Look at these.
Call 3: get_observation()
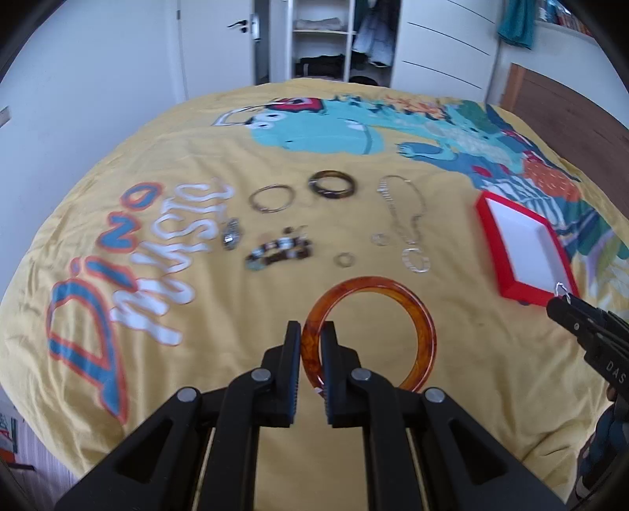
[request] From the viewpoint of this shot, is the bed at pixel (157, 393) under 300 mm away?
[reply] yes
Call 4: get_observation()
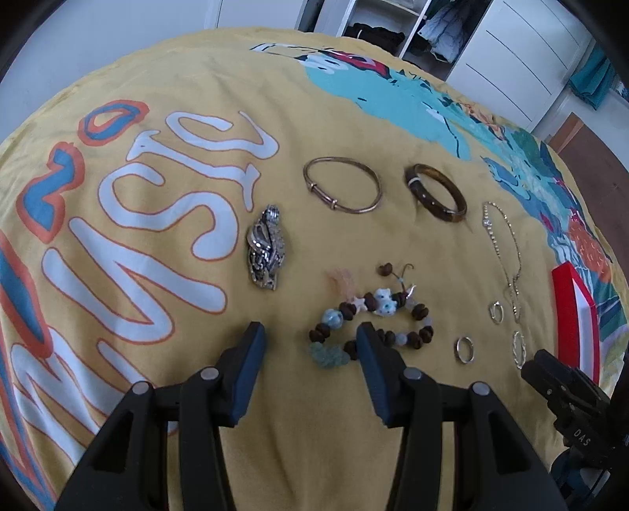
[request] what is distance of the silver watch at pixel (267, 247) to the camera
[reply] 130 mm
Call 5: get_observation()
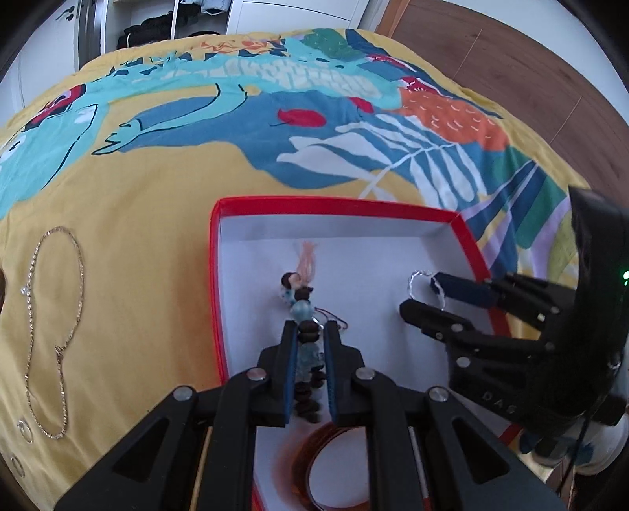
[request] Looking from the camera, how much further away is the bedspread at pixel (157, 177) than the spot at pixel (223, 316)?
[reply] 35 mm
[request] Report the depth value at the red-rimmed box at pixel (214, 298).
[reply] 105 mm
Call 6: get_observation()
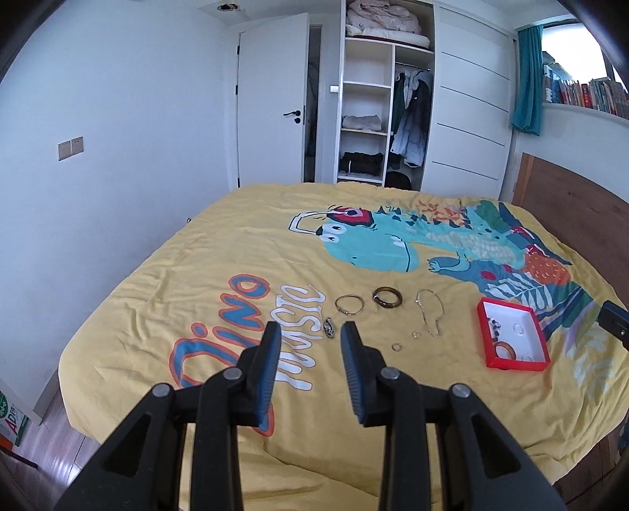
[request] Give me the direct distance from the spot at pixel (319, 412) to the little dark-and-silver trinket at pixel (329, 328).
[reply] 195 mm
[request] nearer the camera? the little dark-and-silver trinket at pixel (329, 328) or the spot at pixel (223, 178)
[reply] the little dark-and-silver trinket at pixel (329, 328)
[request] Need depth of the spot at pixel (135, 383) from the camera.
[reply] 331 mm
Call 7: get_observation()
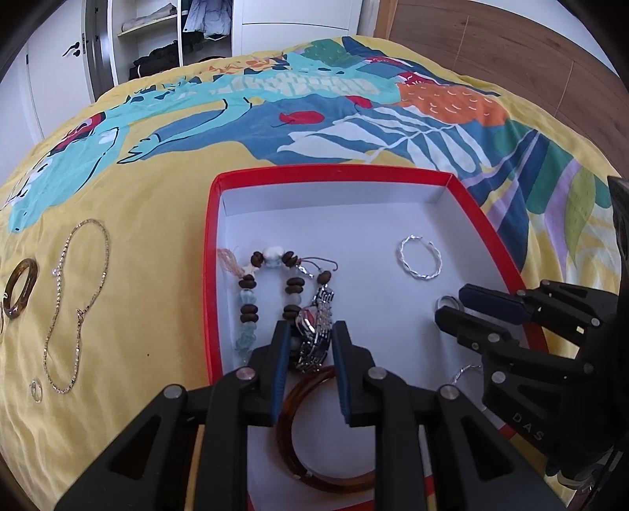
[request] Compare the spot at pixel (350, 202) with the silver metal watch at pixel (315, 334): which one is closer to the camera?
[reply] the silver metal watch at pixel (315, 334)
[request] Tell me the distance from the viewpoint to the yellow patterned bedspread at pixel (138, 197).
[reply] 183 mm
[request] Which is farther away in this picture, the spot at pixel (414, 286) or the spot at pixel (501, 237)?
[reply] the spot at pixel (501, 237)
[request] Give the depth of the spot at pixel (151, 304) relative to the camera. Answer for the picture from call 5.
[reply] 121 mm
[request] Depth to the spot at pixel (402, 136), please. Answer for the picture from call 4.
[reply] 249 mm
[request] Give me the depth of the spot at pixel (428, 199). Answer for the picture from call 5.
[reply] 236 mm
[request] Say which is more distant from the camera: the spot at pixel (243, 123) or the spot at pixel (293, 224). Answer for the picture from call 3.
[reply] the spot at pixel (243, 123)
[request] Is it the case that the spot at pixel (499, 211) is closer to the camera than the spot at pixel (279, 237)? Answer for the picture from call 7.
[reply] no
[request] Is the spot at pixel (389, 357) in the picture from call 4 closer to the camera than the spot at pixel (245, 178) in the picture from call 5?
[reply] yes
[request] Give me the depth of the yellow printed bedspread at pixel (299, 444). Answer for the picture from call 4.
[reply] 85 mm
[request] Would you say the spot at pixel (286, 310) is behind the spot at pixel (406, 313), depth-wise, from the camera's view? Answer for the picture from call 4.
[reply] no
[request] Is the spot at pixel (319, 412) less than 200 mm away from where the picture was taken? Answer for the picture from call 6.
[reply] no
